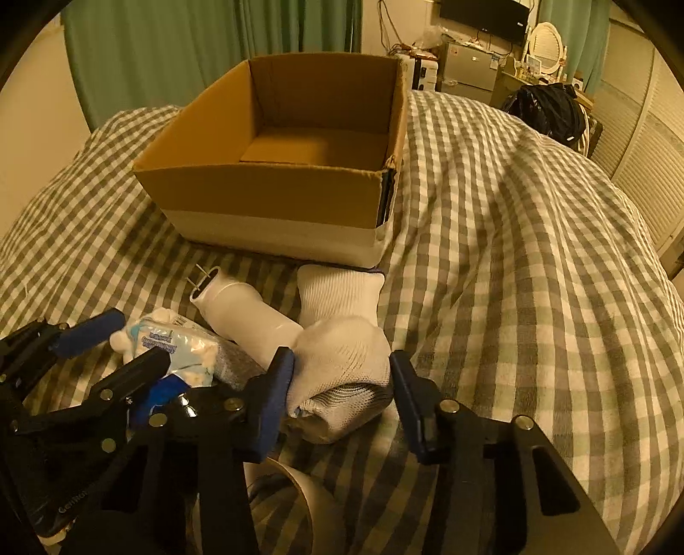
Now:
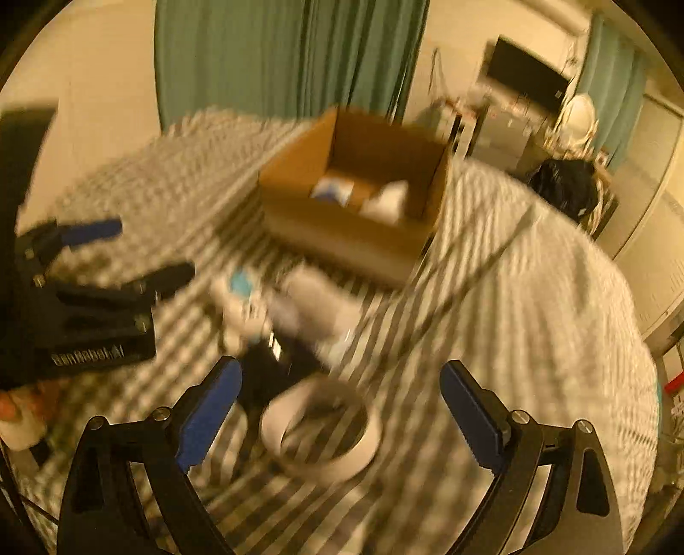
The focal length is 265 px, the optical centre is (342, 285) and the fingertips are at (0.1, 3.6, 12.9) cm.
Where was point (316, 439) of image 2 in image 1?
[266, 532]
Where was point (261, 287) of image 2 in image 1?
[178, 318]
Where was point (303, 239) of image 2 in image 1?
[218, 233]
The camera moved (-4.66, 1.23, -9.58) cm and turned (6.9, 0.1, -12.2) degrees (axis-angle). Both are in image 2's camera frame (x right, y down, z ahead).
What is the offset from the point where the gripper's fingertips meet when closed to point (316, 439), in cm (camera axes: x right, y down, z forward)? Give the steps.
Same point in image 1: (266, 532)
Lens distortion: too large to triangulate
Estimated depth ≈ 15.8 cm
Right of the camera ≈ -1.7 cm
Down from the camera ≈ 10.5 cm
Offset = (right, down, depth) − fingertips = (-1.7, 10.5, 15.8) − (0.1, 3.6, 12.9) = (-1.8, 6.9, 2.9) cm
Is that point where the fingertips would close? no
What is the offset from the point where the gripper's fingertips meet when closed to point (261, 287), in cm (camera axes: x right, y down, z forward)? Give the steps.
Same point in image 1: (178, 318)
Lens distortion: too large to triangulate
Estimated depth ≈ 27.4 cm
Right of the camera ≈ -8.6 cm
Down from the camera ≈ 0.2 cm
Offset = (right, down, depth) − fingertips = (-8.6, 0.2, 27.4) − (0.1, 3.6, 12.9) = (-8.7, -3.4, 14.5) cm
Is that point where the fingertips would close? no
